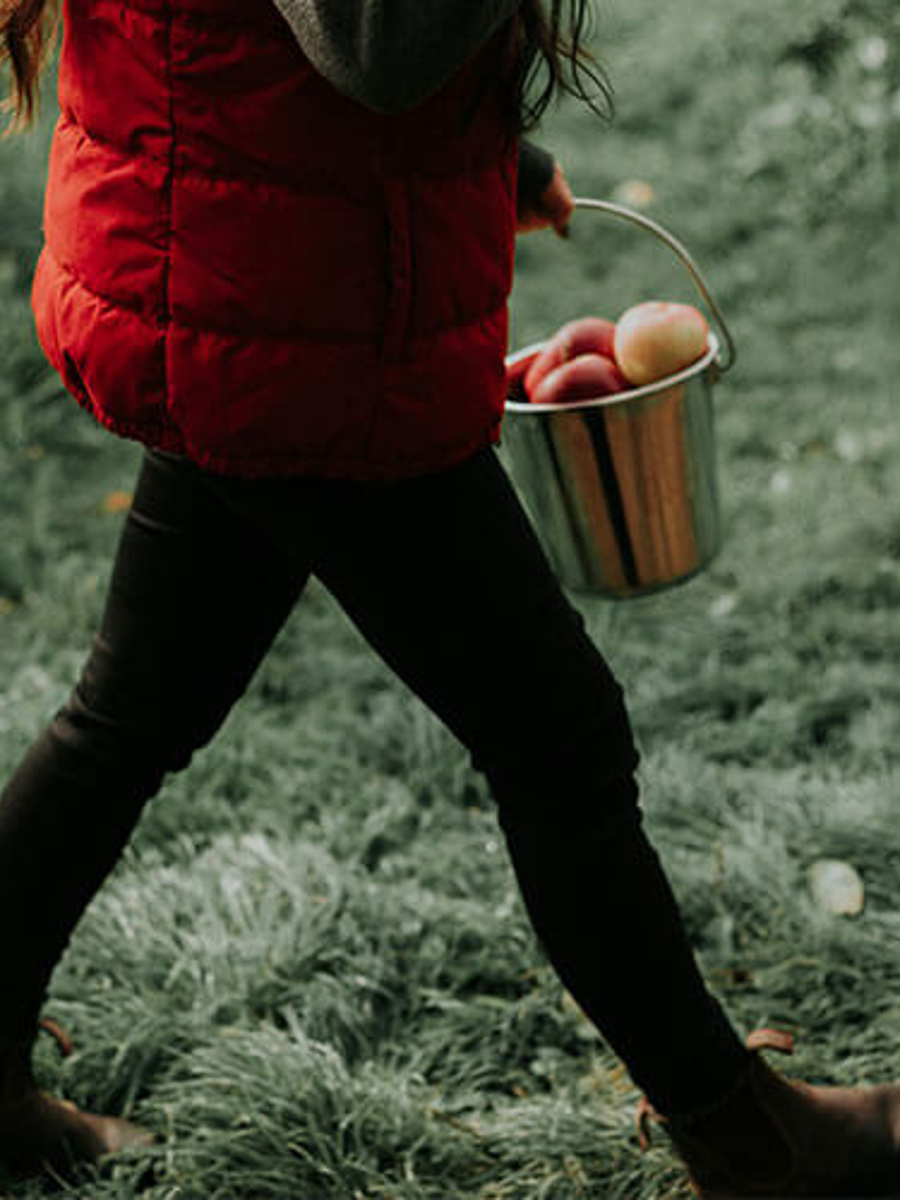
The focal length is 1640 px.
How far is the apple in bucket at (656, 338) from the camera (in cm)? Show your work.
Opposite edges: (613, 343), (710, 343)
Actual size ~ 12.2 cm
Size in pixels = 710 - 613 = 97 px
Depth = focal length * actual size / size in pixels = 1640 * 12.2 / 97 = 206.3 cm
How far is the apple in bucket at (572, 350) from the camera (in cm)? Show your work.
Opposite edges: (523, 376), (614, 343)
Actual size ~ 12.6 cm
Size in pixels = sqrt((614 - 523)**2 + (376 - 343)**2) = 97 px
Depth = focal length * actual size / size in pixels = 1640 * 12.6 / 97 = 213.0 cm
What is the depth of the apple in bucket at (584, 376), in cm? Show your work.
Opposite edges: (529, 393), (621, 372)
Actual size ~ 11.6 cm
Size in pixels = sqrt((621 - 529)**2 + (393 - 372)**2) = 94 px
Depth = focal length * actual size / size in pixels = 1640 * 11.6 / 94 = 202.4 cm
